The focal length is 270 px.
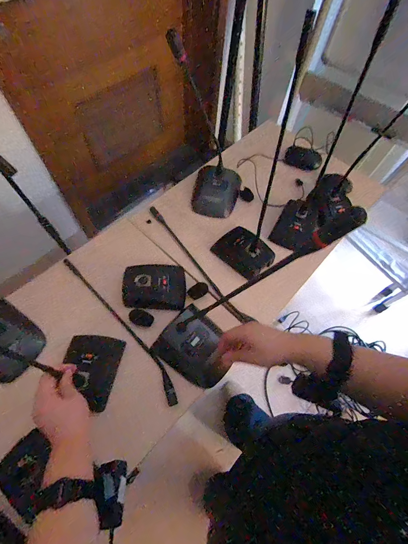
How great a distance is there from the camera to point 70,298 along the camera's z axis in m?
0.593

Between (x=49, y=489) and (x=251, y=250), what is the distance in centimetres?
52.4

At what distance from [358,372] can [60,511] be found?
412mm

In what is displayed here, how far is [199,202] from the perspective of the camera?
28.79 inches

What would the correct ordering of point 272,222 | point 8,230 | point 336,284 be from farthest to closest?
1. point 336,284
2. point 8,230
3. point 272,222

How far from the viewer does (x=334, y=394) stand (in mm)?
398

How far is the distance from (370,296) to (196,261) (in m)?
1.223

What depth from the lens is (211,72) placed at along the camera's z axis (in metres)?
0.752

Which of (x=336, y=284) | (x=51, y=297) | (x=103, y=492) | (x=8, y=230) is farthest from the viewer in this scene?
(x=336, y=284)

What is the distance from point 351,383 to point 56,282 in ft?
1.990

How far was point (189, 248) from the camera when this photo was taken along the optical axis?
66.8cm

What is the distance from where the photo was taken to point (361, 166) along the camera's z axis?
1.429 m

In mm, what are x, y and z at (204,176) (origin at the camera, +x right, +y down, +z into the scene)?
(1, -260, 730)

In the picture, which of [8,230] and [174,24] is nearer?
[174,24]

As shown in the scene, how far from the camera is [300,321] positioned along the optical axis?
126.2cm

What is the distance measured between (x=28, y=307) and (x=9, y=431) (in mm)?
229

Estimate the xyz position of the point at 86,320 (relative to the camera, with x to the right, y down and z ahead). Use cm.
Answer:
(-25.1, 10.4, 57.0)

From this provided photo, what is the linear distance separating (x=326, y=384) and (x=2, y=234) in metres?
1.178

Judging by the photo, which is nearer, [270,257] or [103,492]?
[103,492]

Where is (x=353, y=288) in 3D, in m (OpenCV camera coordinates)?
(0.844, 0.096, 1.513)

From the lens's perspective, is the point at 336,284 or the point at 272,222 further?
the point at 336,284

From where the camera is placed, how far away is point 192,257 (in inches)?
25.86

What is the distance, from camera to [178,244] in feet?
2.209
